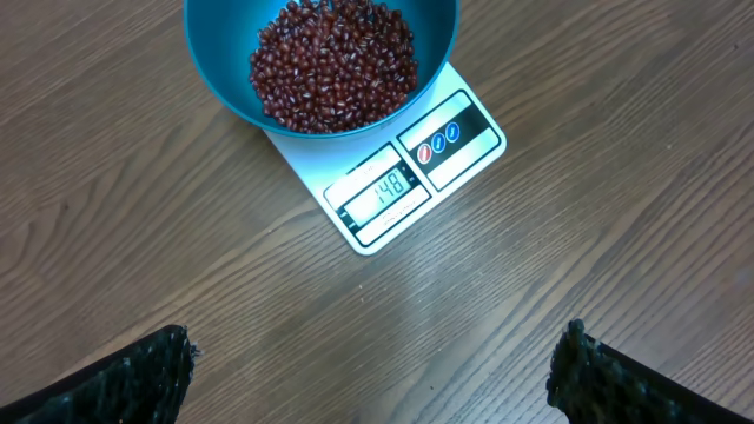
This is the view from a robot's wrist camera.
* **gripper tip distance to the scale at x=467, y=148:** 9.4 inches.
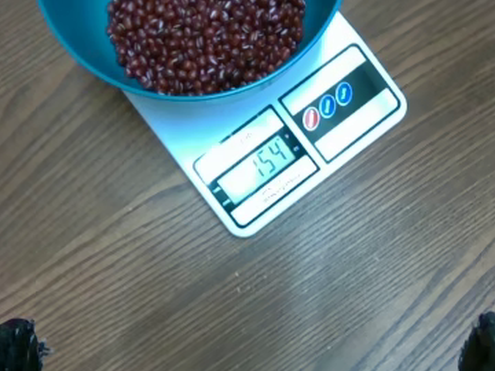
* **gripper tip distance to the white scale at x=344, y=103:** 9.4 inches.
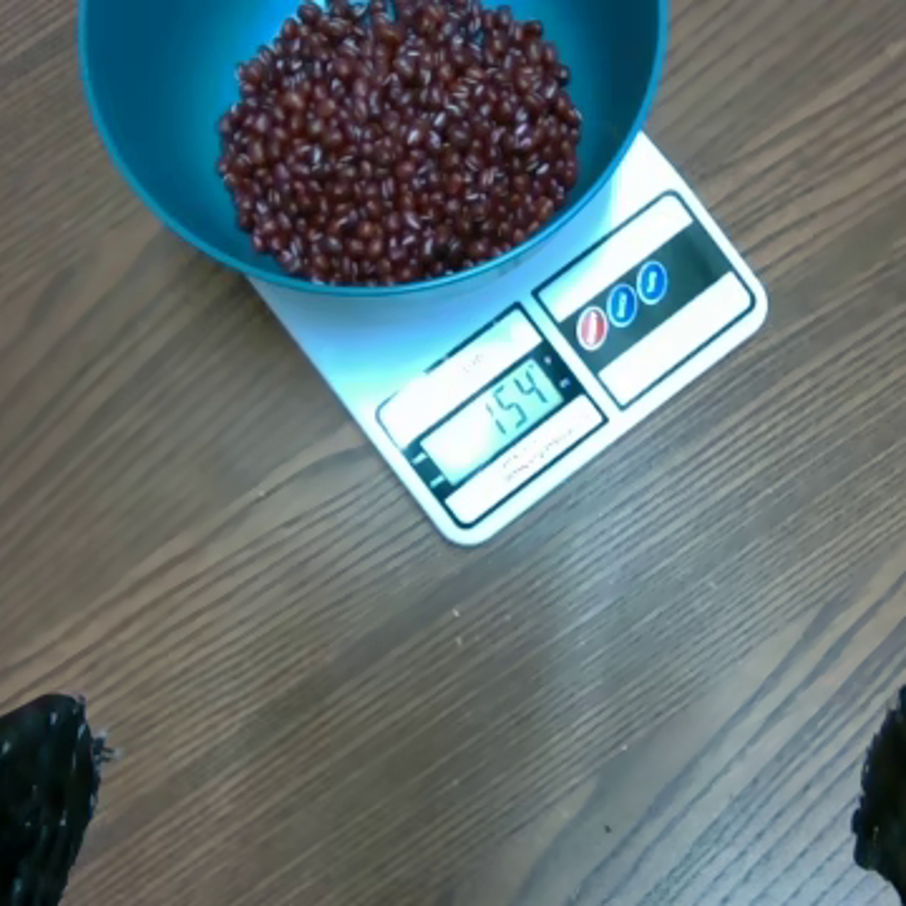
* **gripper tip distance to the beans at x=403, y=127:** 8.9 inches.
